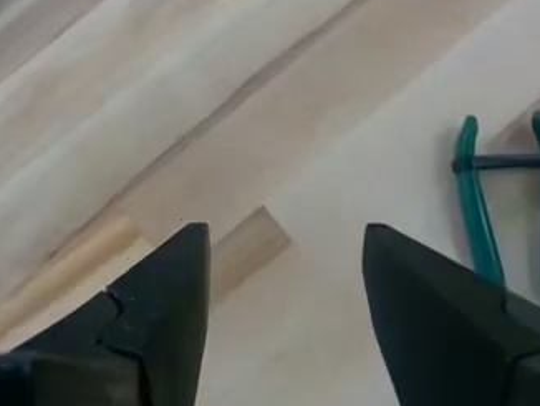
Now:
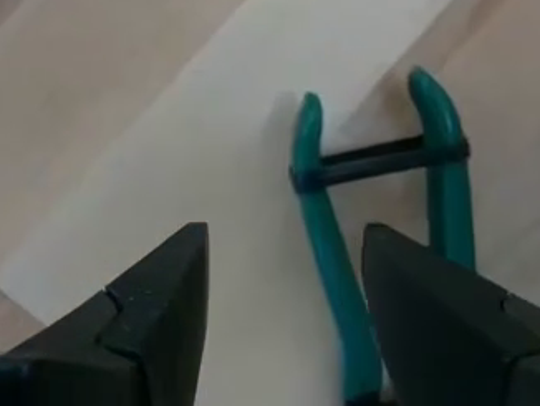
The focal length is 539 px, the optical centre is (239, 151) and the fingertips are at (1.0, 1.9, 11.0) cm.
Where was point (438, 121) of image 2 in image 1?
out of view
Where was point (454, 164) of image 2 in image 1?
out of view
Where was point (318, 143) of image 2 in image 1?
[474, 143]
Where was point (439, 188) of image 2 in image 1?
out of view
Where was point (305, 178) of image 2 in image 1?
[461, 162]
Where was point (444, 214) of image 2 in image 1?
out of view
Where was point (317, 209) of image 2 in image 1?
[468, 184]
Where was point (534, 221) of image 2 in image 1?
out of view
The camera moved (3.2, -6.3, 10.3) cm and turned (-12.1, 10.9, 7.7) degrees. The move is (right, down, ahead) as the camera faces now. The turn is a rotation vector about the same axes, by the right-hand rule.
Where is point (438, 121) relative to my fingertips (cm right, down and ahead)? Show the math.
Match in image 1: out of view, so can't triangulate
Depth by eye ≈ 15.0 cm
Right of the camera = (x − centre x) × depth ÷ focal length = (438 − 239) × 15.0 ÷ 539 = 5.5 cm
Down from the camera = (y − centre y) × depth ÷ focal length = (121 − 151) × 15.0 ÷ 539 = -0.8 cm
From the fingertips = (right, down, depth) − fingertips = (5.5, -0.8, 15.0) − (1.0, 1.9, 11.0) = (4.5, -2.7, 4.0) cm
Between the fingers? no
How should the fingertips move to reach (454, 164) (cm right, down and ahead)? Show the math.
Match in image 1: out of view, so can't triangulate
Depth by eye ≈ 15.0 cm
Right of the camera = (x − centre x) × depth ÷ focal length = (454 − 239) × 15.0 ÷ 539 = 6.0 cm
Down from the camera = (y − centre y) × depth ÷ focal length = (164 − 151) × 15.0 ÷ 539 = 0.4 cm
From the fingertips = (right, down, depth) − fingertips = (6.0, 0.4, 15.0) − (1.0, 1.9, 11.0) = (5.0, -1.5, 4.0) cm
Between the fingers? no
